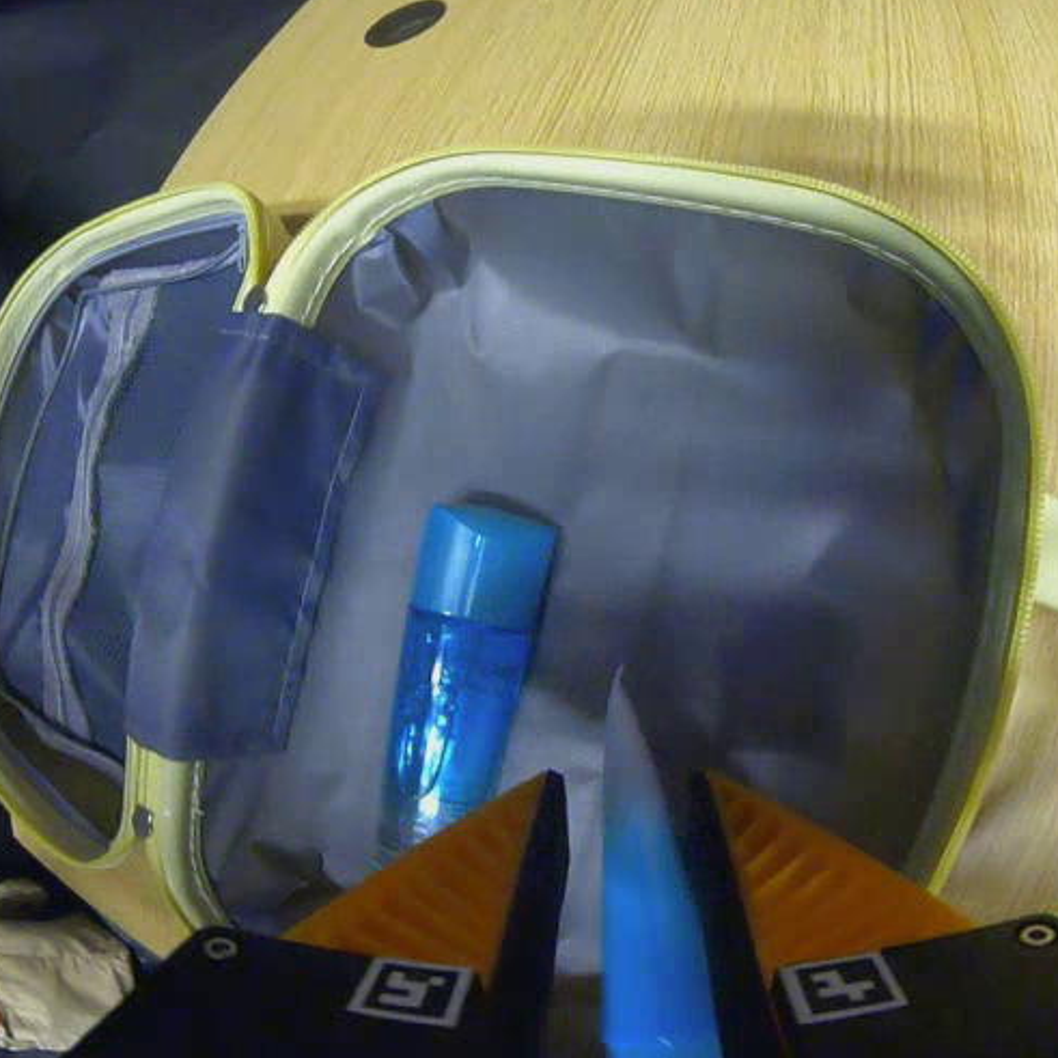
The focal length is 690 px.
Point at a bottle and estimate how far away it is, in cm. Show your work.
Pixel: (455, 669)
Opposite edges: (399, 671), (520, 696)
Apparent size = sqrt((520 - 399)^2 + (696 - 671)^2) = 124 px
True size: about 3.5 cm
Depth = focal length * true size / apparent size = 690 * 3.5 / 124 = 19.5 cm
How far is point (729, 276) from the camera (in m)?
0.18
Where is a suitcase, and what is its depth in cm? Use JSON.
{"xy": [735, 182], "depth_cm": 15.3}
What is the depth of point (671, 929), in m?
0.09
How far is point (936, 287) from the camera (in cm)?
14.0
